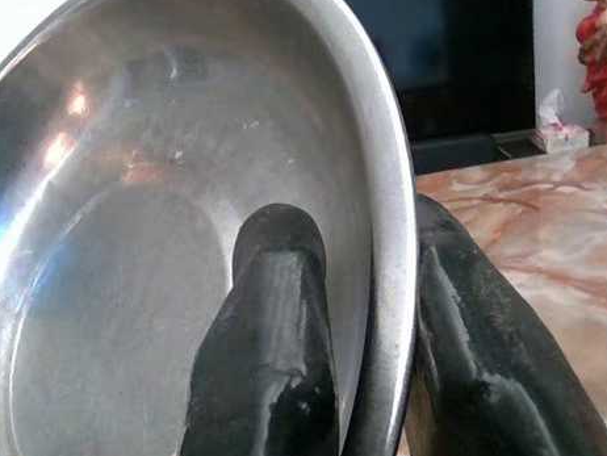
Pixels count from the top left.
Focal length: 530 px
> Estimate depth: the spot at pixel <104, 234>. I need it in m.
I'd estimate 0.164 m.
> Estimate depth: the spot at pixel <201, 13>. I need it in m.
I'd estimate 0.139 m.
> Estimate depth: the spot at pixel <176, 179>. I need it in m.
I'd estimate 0.151 m.
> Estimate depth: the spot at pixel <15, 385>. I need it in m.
I'd estimate 0.162 m.
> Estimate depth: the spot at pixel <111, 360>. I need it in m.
I'd estimate 0.141 m.
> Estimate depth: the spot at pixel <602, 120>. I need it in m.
I'd estimate 1.273 m.
